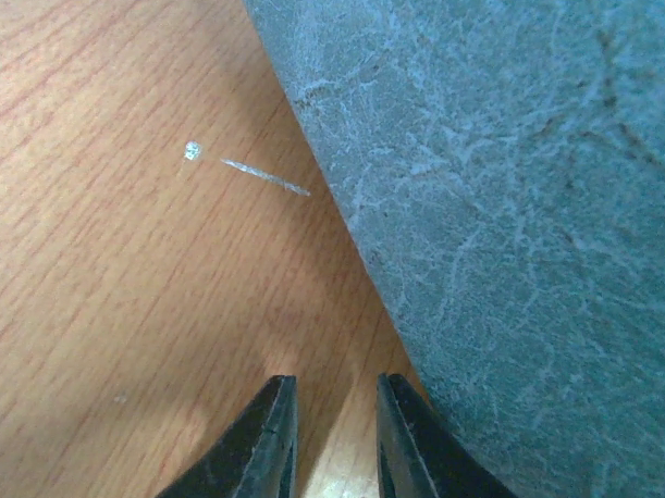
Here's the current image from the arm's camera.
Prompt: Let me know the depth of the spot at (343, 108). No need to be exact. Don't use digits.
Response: Eight centimetres.

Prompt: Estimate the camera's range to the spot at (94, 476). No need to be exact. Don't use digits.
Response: Eight centimetres.

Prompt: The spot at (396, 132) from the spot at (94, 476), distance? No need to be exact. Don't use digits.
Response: Nine centimetres.

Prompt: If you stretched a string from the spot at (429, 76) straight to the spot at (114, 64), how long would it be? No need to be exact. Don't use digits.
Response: Eight centimetres.

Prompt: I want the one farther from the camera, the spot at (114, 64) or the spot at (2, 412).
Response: The spot at (114, 64).

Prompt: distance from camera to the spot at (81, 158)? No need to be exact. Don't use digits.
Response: Nine centimetres.

